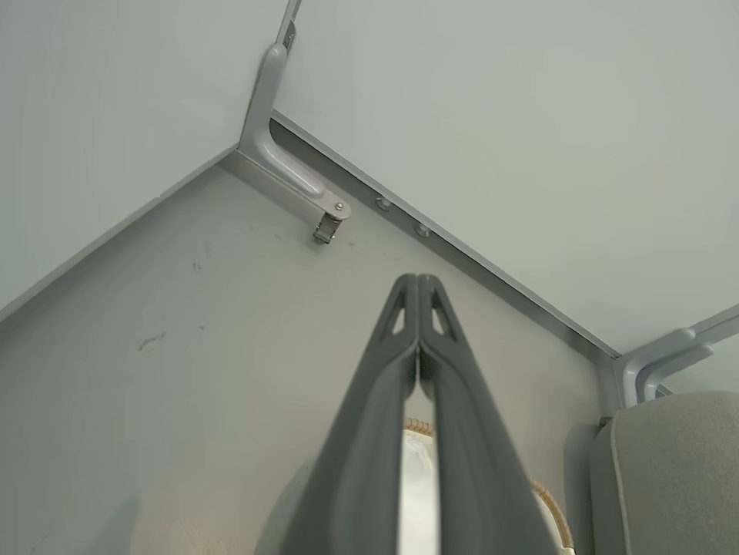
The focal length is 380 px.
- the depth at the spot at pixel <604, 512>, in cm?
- About 53.4 cm.
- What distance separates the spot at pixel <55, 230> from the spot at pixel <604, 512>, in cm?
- Just about 75.9 cm.
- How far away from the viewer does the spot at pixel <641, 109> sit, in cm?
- Roughly 47.1 cm.
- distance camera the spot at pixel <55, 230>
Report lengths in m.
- Roughly 0.336 m.
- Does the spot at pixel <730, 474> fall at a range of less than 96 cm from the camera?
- Yes.
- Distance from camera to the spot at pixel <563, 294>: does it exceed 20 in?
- Yes.
